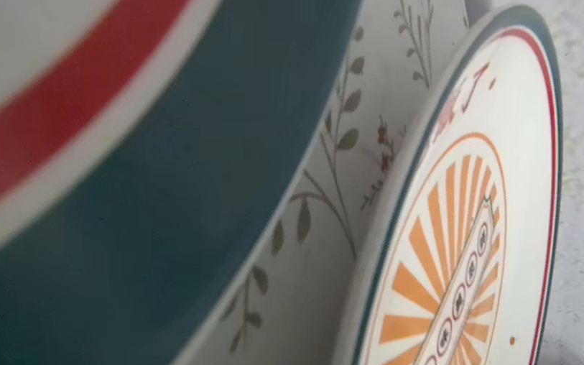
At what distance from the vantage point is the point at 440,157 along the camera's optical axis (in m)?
0.126

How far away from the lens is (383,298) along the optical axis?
10.9cm

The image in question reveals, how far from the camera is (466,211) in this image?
0.146m

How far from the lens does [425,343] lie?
13.2cm

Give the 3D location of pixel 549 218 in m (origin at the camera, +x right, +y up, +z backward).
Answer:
(0.110, -0.015, -0.197)

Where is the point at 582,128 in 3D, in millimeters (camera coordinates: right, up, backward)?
(144, 25, -229)

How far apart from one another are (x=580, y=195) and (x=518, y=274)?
4.04 inches

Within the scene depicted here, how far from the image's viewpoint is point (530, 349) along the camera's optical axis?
20.5 centimetres

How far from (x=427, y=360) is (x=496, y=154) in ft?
0.228

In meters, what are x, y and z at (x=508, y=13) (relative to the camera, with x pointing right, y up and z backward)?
(0.059, 0.043, -0.129)

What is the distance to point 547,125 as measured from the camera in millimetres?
176

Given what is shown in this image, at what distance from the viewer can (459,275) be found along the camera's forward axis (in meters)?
0.149

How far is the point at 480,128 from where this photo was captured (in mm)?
145

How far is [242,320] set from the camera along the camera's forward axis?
83 millimetres

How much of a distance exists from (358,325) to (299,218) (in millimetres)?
23
